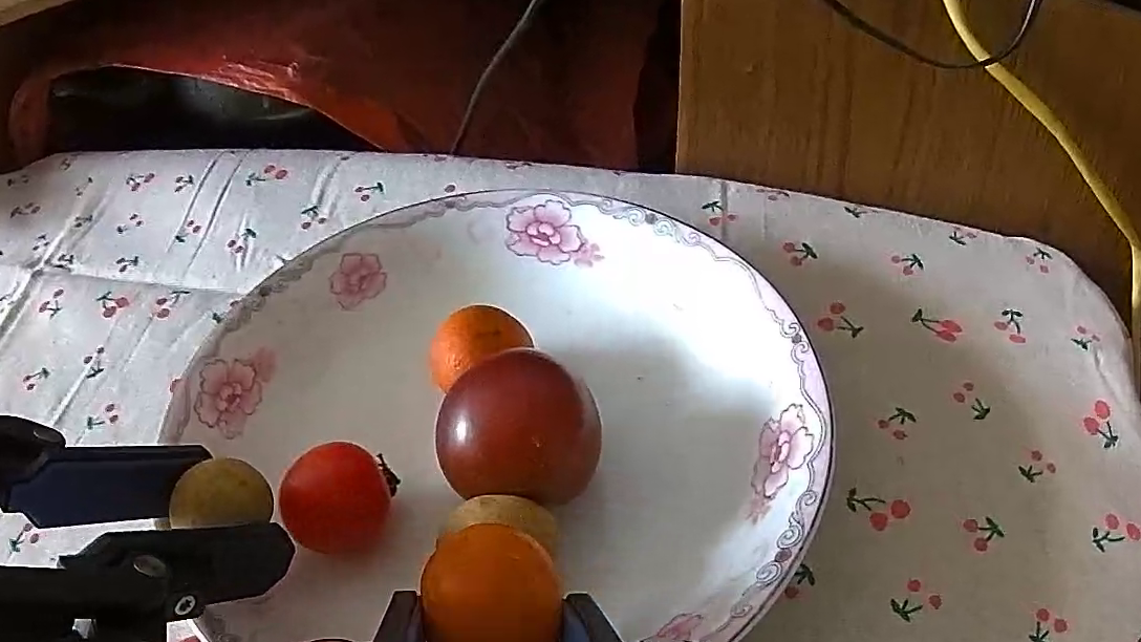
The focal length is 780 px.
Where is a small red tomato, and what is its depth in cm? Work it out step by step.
Pixel: (338, 490)
Edge pixels: (317, 550), (352, 444)
Size in the image = √((352 − 317)² + (550 − 444)²) = 112 px
Actual size ≈ 2.9 cm
Depth = focal length × actual size / size in the image = 780 × 2.9 / 112 = 20.2 cm
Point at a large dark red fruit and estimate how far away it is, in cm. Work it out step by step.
Pixel: (518, 428)
Edge pixels: (438, 417), (600, 432)
Size in the image = √((600 − 438)² + (432 − 417)²) = 163 px
Actual size ≈ 4.0 cm
Depth = focal length × actual size / size in the image = 780 × 4.0 / 163 = 19.1 cm
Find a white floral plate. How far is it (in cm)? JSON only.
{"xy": [687, 533], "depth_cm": 19.2}
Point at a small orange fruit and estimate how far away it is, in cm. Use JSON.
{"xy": [489, 584], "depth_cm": 14.1}
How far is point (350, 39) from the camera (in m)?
0.33
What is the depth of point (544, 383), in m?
0.19
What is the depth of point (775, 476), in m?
0.18
